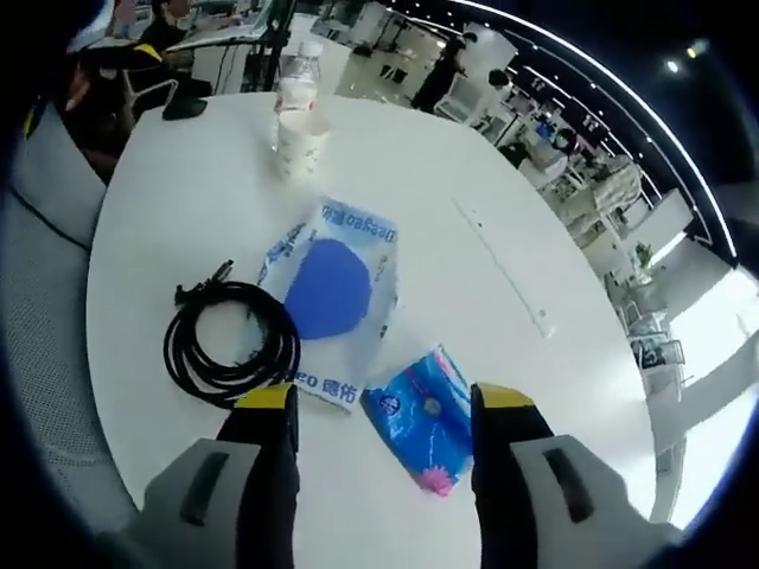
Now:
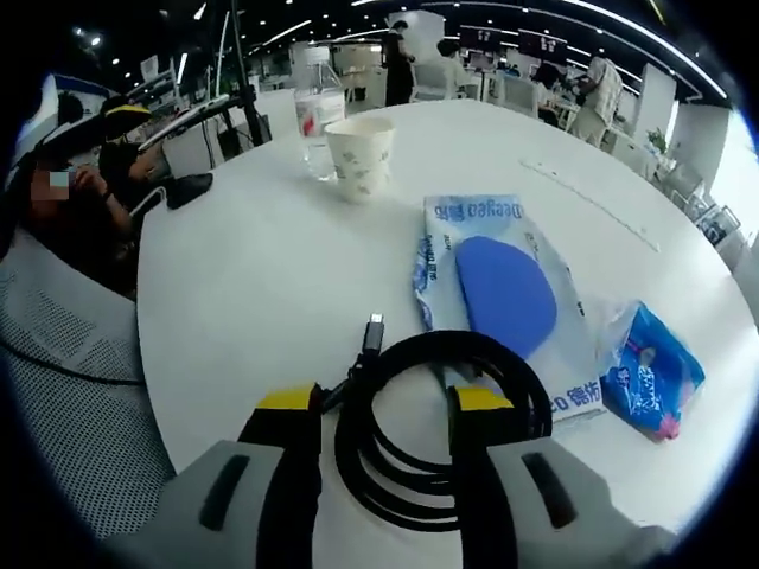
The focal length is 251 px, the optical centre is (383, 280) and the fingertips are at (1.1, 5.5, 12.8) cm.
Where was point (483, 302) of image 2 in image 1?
[304, 286]
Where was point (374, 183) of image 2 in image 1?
[294, 170]
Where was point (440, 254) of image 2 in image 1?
[301, 241]
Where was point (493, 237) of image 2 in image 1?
[351, 247]
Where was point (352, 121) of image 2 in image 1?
[306, 115]
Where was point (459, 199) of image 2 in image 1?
[345, 208]
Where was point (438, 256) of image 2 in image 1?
[298, 242]
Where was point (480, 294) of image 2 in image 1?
[306, 280]
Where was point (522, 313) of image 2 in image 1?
[327, 308]
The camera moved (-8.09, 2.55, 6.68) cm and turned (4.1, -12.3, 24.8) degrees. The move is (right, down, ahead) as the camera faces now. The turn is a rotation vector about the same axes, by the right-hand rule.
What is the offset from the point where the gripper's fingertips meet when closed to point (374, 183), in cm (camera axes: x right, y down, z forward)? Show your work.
In image 1: (294, 170)
Lens distortion: too large to triangulate
Depth ≈ 24.0 cm
Right of the camera ≈ -0.9 cm
Down from the camera ≈ -9.8 cm
From the fingertips = (right, down, depth) - fingertips = (-0.9, -9.8, 24.0) - (1.1, 5.5, 12.8) = (-2.0, -15.3, 11.2) cm
Between the fingers? no
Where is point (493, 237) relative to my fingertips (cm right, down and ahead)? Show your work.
In image 1: (351, 247)
Lens distortion: too large to triangulate
Depth ≈ 20.7 cm
Right of the camera ≈ 9.9 cm
Down from the camera ≈ -3.8 cm
From the fingertips = (right, down, depth) - fingertips = (9.9, -3.8, 20.7) - (1.1, 5.5, 12.8) = (8.8, -9.3, 7.9) cm
Between the fingers? no
